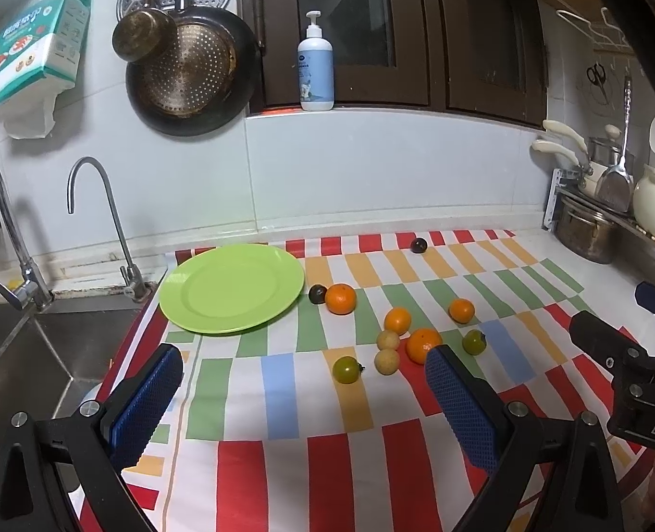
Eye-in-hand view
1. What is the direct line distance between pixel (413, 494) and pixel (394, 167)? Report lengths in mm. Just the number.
499
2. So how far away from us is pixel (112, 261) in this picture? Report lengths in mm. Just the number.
479
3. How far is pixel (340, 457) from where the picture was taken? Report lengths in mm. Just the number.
212
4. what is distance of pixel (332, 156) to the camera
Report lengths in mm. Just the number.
486
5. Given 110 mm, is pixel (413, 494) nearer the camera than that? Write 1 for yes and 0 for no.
0
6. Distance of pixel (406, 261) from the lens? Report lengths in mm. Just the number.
502
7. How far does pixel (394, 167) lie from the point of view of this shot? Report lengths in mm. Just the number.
516
